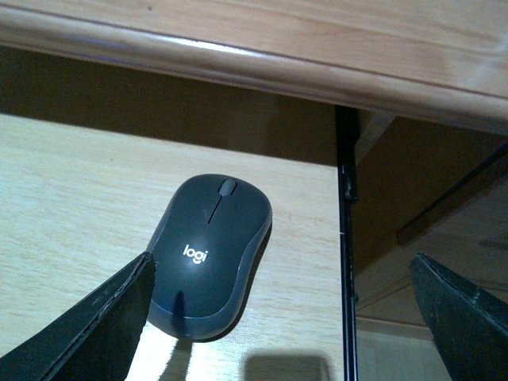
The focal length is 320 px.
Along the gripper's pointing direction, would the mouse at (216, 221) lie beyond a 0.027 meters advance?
Yep
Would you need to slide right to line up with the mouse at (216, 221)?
Nope
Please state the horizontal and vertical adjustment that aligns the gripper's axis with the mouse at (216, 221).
Left: 0.028 meters, down: 0.028 meters
